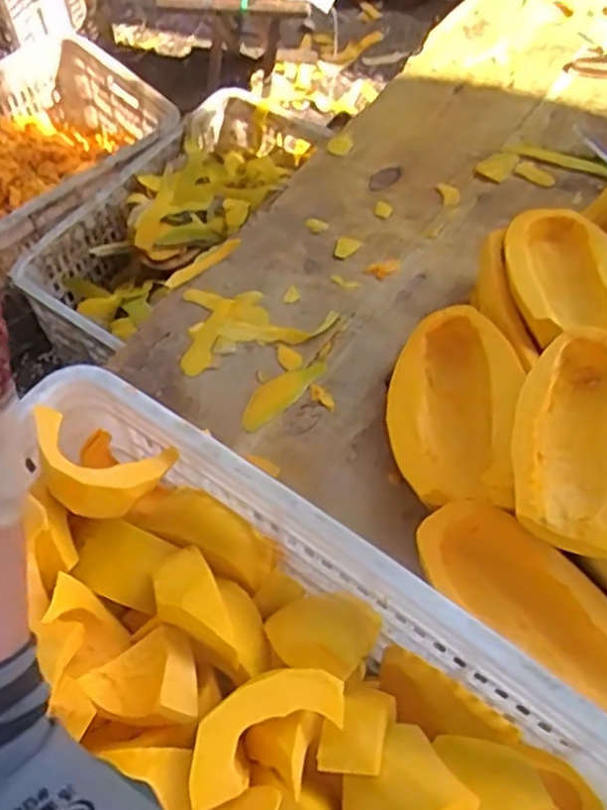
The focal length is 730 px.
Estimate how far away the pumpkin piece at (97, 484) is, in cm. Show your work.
Endpoints: (33, 409), (177, 458)
Actual size ≈ 11.7 cm
Size in the image = √((177 - 33)² + (458 - 409)²) = 152 px
Distance = focal length × actual size / size in the image = 730 × 11.7 / 152 = 56.2 cm
